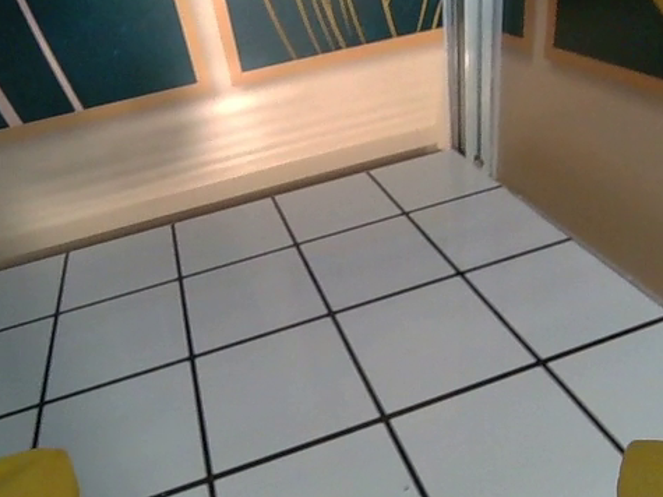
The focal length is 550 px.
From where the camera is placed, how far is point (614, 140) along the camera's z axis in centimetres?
43.0

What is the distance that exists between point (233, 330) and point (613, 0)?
1.188 ft

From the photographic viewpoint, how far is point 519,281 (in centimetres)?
38.8

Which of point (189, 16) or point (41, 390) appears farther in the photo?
point (189, 16)

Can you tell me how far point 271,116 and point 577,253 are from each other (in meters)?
0.313

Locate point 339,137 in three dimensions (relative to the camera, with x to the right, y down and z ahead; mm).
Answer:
(9, -116, 585)

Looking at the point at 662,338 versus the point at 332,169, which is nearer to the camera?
the point at 662,338

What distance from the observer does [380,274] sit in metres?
0.417

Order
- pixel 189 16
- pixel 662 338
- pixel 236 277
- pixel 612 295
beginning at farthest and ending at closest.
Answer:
pixel 189 16, pixel 236 277, pixel 612 295, pixel 662 338

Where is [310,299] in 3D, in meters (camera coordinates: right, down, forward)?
(-0.015, 0.038, 0.404)

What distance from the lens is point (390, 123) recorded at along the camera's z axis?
1.952ft

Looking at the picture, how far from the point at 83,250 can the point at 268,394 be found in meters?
0.278

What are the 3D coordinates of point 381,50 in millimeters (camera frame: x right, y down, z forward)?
(50, -196, 557)

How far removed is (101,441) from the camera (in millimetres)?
318

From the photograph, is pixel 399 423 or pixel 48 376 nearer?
pixel 399 423

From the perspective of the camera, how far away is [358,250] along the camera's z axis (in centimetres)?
44.8

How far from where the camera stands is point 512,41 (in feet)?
1.725

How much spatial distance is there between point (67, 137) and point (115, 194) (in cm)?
6.7

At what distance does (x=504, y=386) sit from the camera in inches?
12.28

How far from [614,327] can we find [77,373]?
35.3cm

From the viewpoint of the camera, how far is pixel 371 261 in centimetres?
43.3

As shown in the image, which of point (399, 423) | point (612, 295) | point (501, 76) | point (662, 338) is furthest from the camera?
point (501, 76)

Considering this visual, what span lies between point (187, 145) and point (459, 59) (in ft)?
0.946
